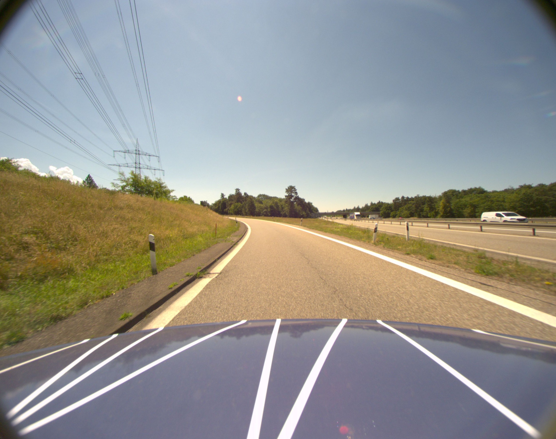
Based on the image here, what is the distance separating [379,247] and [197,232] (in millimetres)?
12260

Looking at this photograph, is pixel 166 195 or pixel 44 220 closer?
pixel 44 220

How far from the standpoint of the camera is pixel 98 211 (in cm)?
961

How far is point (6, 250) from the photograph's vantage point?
4.64m

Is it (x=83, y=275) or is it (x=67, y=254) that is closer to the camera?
(x=83, y=275)

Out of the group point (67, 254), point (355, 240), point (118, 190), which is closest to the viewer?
point (67, 254)

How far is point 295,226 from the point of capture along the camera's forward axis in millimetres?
26179

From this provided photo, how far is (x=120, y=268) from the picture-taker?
6.06m

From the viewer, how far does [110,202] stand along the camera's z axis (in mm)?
10893

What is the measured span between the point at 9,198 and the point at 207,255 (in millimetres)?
6756

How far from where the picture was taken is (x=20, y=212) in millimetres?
6354

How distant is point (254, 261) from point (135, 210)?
32.4ft

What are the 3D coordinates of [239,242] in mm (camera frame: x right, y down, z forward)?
(-2669, 1396, 13119)

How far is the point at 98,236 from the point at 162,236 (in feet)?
10.1

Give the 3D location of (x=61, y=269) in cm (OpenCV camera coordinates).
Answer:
(-523, 114, 469)

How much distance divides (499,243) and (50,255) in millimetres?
17986

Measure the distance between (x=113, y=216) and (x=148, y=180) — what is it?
66.3ft

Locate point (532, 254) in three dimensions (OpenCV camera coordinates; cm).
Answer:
(925, 121, 712)

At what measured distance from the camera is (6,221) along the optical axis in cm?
553

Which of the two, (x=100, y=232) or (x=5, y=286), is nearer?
(x=5, y=286)

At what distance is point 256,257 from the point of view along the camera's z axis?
8150 millimetres

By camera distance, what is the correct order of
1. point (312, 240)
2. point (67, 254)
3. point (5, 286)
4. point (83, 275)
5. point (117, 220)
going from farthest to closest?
point (312, 240) > point (117, 220) > point (67, 254) > point (83, 275) > point (5, 286)

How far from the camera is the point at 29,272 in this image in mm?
4283
